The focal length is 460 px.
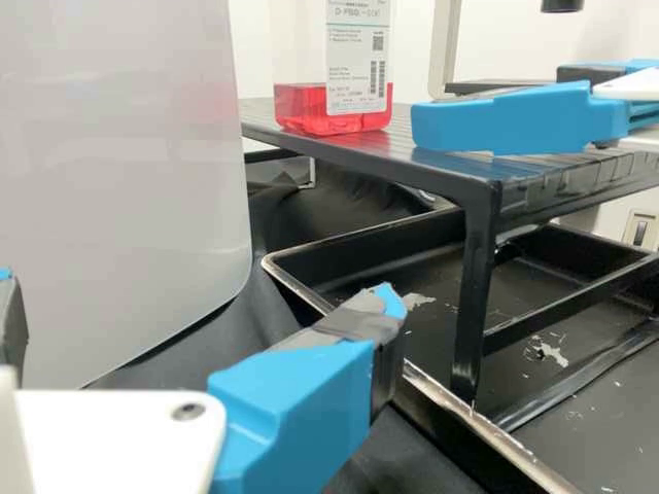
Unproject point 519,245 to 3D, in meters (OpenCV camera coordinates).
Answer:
(0.199, -0.003, 0.479)

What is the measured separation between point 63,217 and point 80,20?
4.04 inches

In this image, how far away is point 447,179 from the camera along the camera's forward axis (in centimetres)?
20.8

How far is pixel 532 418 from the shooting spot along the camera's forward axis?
27.3 centimetres

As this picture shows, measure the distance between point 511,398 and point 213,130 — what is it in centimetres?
26.6

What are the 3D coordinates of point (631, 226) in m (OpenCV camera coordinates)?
(0.311, -0.022, 0.478)

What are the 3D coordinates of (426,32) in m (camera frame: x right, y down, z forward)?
(0.171, -0.371, 0.798)

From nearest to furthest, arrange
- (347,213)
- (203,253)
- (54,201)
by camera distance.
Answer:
(54,201)
(203,253)
(347,213)

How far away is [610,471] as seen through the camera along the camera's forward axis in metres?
0.239

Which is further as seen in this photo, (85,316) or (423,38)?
(423,38)

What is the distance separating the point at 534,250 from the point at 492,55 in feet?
1.106

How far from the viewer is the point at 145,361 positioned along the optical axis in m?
0.318

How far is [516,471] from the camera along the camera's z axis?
198 millimetres

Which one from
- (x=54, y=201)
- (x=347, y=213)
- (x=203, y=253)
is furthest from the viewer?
(x=347, y=213)

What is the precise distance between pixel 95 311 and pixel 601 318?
37.0 centimetres

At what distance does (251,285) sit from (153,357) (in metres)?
0.093

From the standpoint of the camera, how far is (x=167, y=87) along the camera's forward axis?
28.9 centimetres

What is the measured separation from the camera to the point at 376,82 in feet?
1.075

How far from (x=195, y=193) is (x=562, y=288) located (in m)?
0.327

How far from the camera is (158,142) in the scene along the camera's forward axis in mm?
291

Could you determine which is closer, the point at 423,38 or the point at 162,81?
the point at 162,81

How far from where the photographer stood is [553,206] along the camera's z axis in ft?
0.705

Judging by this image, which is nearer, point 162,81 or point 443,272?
point 162,81
